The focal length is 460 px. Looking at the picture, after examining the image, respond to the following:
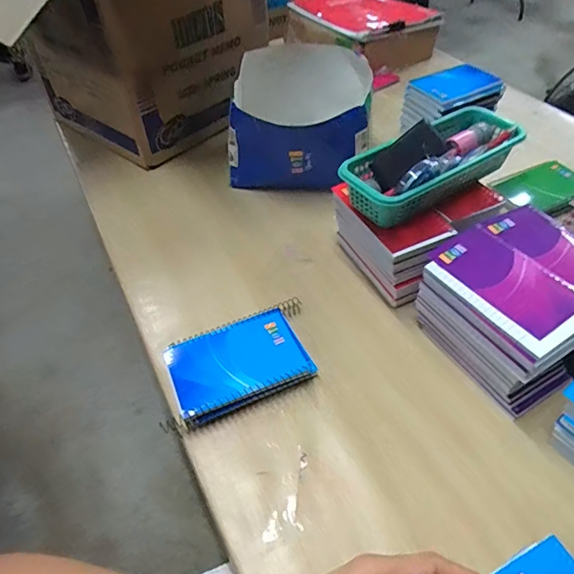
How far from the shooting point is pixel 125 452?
55.64 inches

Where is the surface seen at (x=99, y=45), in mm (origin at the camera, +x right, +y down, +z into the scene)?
(-326, -419, 789)

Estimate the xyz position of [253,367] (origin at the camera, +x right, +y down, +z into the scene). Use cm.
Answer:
(-3.4, 8.2, 46.7)

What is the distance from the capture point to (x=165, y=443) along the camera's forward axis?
1363 millimetres

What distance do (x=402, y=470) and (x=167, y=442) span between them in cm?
110.0

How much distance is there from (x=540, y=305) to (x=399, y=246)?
5.61 inches

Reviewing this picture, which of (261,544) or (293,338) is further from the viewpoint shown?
(293,338)

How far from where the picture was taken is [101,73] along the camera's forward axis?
872 mm

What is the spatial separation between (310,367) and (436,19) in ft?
3.103

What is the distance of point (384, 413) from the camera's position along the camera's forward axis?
1.482 ft

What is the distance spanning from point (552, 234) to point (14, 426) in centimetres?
171.6

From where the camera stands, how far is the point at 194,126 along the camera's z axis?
798mm

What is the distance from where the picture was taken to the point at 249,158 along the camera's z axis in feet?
2.221

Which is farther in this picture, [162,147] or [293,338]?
[162,147]

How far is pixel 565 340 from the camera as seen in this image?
0.390 m

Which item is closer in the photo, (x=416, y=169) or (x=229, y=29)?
(x=416, y=169)

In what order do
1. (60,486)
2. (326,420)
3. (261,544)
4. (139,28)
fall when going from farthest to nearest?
(60,486) → (139,28) → (326,420) → (261,544)

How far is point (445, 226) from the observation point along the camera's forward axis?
19.51 inches

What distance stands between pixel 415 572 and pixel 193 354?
11.43 inches

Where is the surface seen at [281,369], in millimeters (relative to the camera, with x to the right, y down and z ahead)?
(-5, 84, 465)

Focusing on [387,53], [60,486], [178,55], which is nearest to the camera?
[178,55]

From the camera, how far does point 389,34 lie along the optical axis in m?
0.945

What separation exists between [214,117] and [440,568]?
75.3 centimetres
